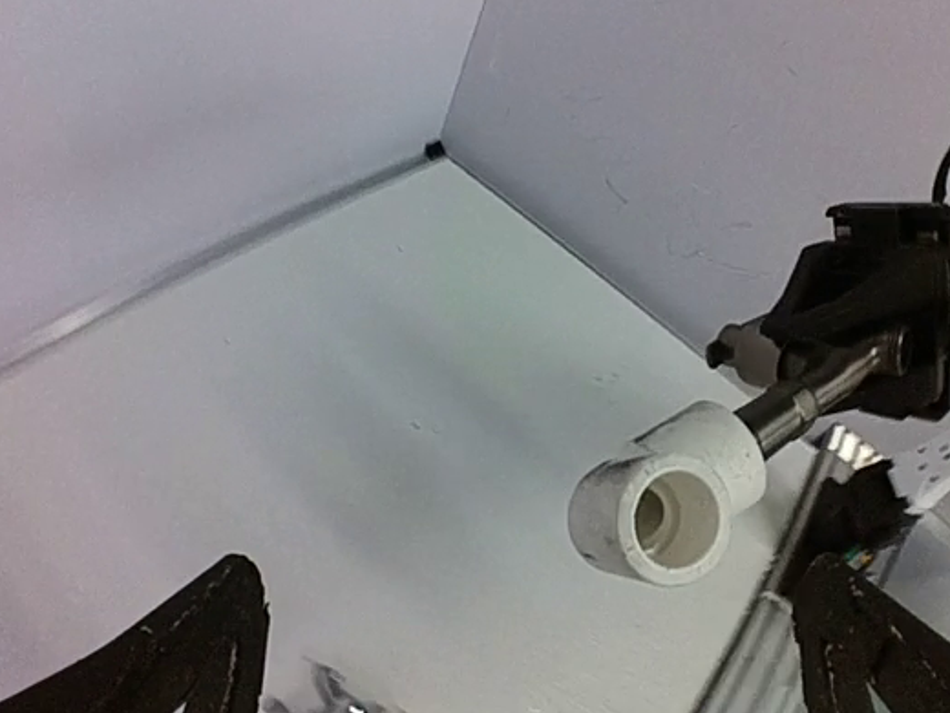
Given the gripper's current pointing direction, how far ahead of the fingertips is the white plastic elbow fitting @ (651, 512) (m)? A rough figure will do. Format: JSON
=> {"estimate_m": 0.06}
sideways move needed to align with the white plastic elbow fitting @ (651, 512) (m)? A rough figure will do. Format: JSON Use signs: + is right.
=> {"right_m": 0.03}
